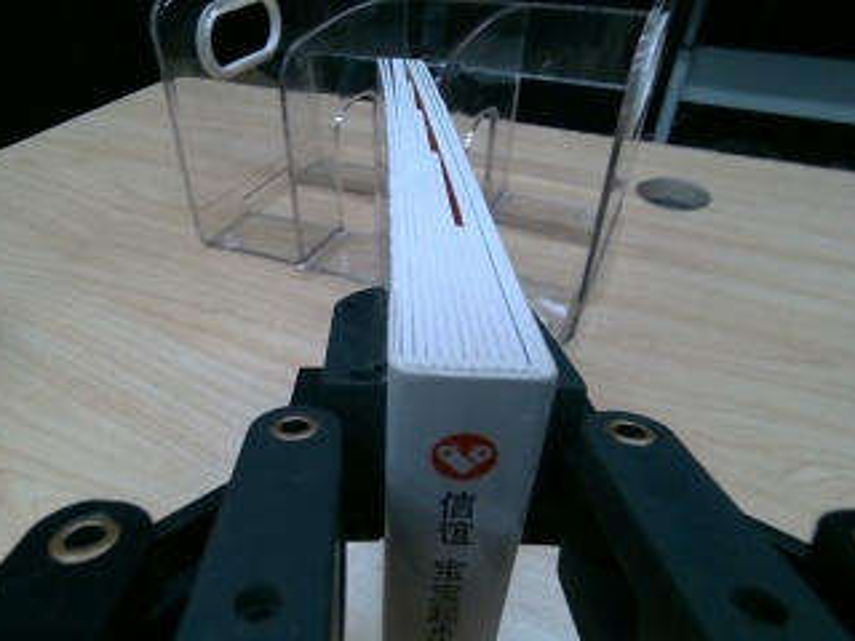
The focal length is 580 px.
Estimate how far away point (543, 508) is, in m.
0.082
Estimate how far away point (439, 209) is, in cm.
10.3
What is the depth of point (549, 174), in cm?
43.9
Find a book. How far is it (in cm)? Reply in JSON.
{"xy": [455, 268], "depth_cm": 8.4}
